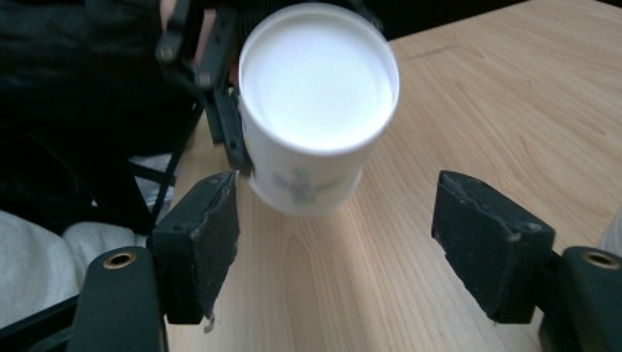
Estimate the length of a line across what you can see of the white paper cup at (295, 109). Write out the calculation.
Actual size ~ 5.2 cm
Endpoints: (241, 109), (393, 109)
Size in the image = 393 - 241 = 152 px
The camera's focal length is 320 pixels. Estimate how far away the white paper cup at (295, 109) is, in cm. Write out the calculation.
Depth = focal length * actual size / size in the image = 320 * 5.2 / 152 = 10.9 cm
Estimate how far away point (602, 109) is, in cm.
29.6
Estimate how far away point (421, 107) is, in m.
0.36
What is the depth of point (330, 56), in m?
0.11
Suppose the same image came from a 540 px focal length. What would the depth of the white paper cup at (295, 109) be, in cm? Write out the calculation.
Depth = focal length * actual size / size in the image = 540 * 5.2 / 152 = 18.5 cm
